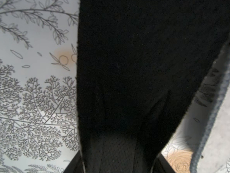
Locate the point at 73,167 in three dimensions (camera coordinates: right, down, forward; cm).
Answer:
(-2.3, 4.3, 7.6)

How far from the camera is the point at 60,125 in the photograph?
117mm

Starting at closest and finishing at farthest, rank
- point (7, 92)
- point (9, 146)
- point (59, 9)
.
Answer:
point (59, 9) < point (7, 92) < point (9, 146)

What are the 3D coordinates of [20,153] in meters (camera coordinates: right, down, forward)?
(-0.090, 0.059, 0.129)

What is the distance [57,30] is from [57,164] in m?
0.118

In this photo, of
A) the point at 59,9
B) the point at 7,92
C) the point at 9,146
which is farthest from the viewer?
the point at 9,146

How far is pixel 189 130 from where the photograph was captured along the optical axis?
0.120m

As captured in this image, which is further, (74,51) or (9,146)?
(9,146)

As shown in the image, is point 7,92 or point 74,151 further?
point 74,151

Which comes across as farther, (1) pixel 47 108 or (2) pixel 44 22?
(1) pixel 47 108

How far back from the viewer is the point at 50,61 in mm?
96

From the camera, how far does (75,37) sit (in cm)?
9.0

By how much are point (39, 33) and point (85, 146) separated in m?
0.080

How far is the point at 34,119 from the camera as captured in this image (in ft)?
0.376

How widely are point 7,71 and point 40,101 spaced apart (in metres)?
0.031

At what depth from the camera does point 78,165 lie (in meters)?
0.079

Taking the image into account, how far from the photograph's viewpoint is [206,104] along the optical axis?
0.110 meters

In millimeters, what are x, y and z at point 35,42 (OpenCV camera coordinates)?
(-55, -29, 91)

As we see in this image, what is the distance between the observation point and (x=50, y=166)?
135 mm

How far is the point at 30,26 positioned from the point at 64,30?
0.075 ft

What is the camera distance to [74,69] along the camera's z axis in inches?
3.88

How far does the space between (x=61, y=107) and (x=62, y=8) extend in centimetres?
6.9

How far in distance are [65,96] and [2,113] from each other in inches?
2.24
